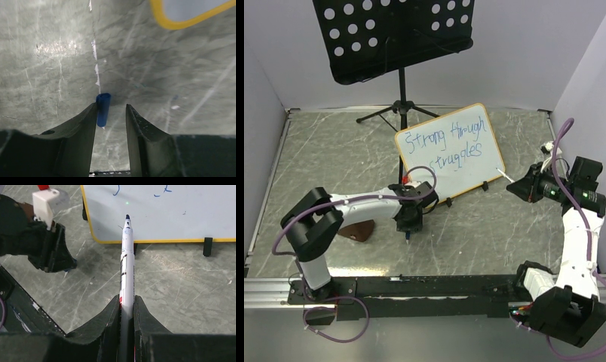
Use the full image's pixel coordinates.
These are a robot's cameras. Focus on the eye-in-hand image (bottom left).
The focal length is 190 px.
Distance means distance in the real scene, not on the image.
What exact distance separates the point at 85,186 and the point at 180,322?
1.077ft

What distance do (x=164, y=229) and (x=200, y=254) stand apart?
3.25 inches

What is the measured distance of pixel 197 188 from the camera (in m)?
0.288

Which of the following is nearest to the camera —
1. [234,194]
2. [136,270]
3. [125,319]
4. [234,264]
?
[125,319]

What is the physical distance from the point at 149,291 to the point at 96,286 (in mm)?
131

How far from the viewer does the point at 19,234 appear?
27.2cm

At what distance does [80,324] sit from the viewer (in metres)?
0.437

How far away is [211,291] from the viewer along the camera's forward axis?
31.3 centimetres

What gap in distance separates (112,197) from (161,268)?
0.168m

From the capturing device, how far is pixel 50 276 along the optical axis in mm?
519

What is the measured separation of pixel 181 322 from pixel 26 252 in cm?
30.9

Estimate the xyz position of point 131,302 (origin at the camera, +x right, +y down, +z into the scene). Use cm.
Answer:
(0.9, 1.8, 12.1)

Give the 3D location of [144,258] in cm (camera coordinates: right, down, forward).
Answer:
(5.6, -3.2, 39.2)

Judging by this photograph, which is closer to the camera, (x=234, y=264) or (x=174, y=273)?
(x=234, y=264)

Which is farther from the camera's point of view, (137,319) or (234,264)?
(234,264)

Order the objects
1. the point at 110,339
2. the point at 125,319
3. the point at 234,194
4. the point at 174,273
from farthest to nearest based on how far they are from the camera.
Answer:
the point at 174,273, the point at 234,194, the point at 125,319, the point at 110,339

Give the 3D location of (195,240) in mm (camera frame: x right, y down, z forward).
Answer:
(136, -58, 319)

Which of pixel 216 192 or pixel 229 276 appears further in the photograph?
pixel 229 276

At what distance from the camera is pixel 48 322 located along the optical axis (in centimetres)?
48.7

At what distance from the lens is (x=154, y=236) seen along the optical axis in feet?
1.171

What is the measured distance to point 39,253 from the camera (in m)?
0.369

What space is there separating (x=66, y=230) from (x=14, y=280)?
0.755ft

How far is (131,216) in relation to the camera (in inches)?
14.39
